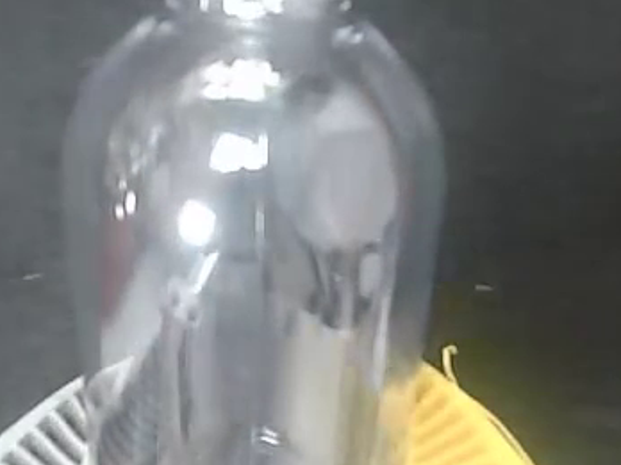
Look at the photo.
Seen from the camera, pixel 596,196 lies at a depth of 13.6 cm.
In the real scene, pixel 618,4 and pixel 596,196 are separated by 3.0 cm, point to point.
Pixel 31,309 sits 14.4 cm from the camera.
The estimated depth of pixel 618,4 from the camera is 12.7 cm.
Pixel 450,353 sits 14.5 cm from the camera.
